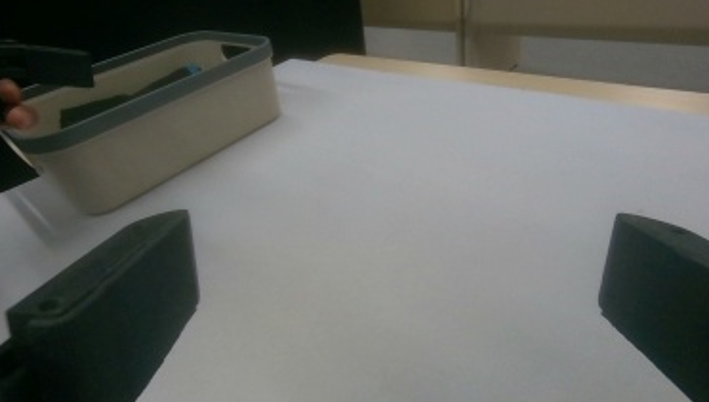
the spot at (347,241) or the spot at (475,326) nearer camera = spot at (475,326)
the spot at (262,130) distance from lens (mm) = 484
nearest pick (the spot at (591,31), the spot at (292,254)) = spot at (292,254)
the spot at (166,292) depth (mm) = 77
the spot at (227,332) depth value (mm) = 256
